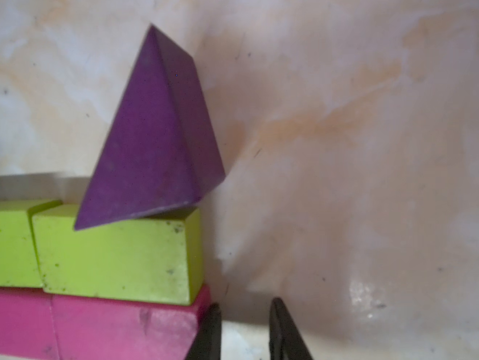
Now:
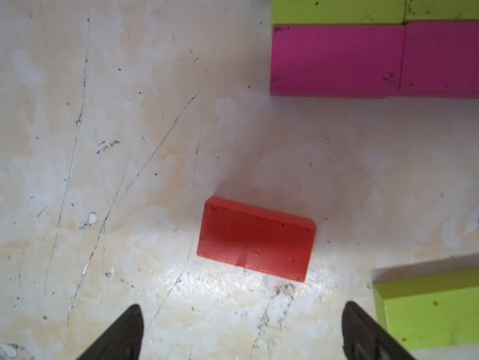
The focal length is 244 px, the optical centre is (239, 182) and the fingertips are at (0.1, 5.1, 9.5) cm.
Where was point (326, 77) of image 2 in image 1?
out of view
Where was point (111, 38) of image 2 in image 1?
out of view
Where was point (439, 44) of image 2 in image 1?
[87, 321]
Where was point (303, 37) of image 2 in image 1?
out of view
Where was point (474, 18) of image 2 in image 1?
[113, 297]
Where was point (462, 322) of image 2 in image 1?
out of view
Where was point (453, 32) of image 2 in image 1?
[98, 309]
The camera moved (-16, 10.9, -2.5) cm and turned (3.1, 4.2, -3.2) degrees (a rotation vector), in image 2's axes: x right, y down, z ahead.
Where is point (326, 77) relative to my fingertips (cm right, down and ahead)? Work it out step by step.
Match in image 1: out of view, so can't triangulate
Depth by eye ≈ 11.7 cm
Right of the camera ≈ 4.1 cm
Down from the camera ≈ -4.7 cm
Offset = (right, down, depth) - fingertips = (4.1, -4.7, 11.7) - (0.1, 5.1, 9.5) = (4.0, -9.8, 2.2) cm
Between the fingers? no
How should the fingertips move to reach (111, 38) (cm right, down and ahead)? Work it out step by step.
Match in image 1: out of view, so can't triangulate
Depth by eye ≈ 14.1 cm
Right of the camera ≈ -7.4 cm
Down from the camera ≈ -7.7 cm
Offset = (right, down, depth) - fingertips = (-7.4, -7.7, 14.1) - (0.1, 5.1, 9.5) = (-7.5, -12.8, 4.6) cm
Between the fingers? no
